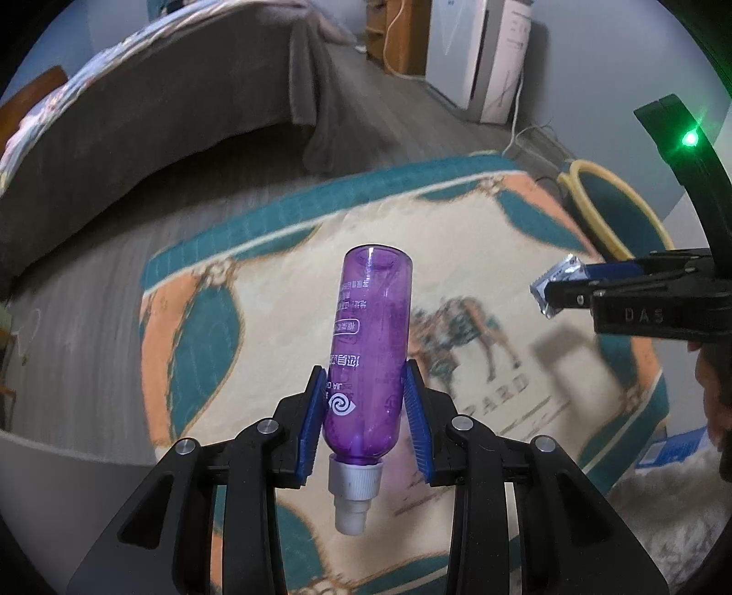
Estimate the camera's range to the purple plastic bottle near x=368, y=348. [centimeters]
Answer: ~10.5 cm
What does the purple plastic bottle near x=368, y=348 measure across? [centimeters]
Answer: ~2.9 cm
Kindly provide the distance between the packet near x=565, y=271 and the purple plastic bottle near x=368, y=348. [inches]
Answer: ~6.5 in
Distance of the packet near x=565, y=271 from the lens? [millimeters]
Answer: ~171 mm
